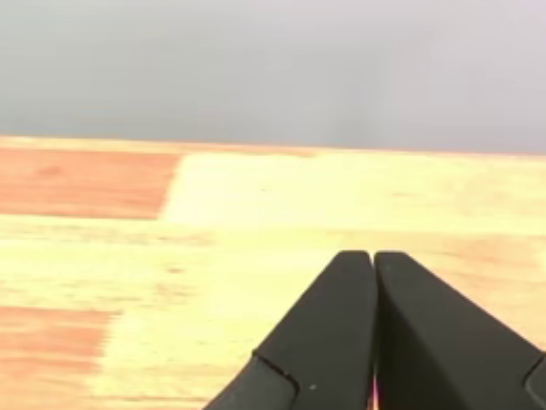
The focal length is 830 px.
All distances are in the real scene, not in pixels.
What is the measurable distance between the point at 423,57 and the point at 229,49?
0.242m

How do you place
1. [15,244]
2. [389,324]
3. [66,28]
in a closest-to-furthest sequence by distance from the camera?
[389,324]
[15,244]
[66,28]

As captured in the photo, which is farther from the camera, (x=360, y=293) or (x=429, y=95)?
(x=429, y=95)

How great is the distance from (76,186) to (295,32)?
58.9 cm

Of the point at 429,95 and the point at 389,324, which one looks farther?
the point at 429,95

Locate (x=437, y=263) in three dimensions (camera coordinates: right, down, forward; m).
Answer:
(0.082, 0.029, 0.414)

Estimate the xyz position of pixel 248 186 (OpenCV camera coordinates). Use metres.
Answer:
(-0.013, -0.012, 0.480)

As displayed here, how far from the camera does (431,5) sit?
0.982 metres

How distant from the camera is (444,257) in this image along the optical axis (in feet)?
1.369

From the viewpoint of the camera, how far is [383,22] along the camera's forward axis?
0.997 m

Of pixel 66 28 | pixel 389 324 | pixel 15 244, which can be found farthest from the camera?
pixel 66 28

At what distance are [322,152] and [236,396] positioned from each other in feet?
1.479

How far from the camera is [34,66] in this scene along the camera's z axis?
1066 millimetres

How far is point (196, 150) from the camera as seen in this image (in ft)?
1.704

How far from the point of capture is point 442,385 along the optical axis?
0.241 ft

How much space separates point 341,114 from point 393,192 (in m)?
0.603

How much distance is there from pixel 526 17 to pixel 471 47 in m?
0.074

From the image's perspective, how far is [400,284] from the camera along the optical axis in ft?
0.308

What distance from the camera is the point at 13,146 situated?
0.523 meters

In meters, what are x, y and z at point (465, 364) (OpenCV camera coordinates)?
(0.017, 0.014, 0.074)

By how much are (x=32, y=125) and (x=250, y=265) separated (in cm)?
77.4

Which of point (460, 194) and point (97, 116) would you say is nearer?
point (460, 194)

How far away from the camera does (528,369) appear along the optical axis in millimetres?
73
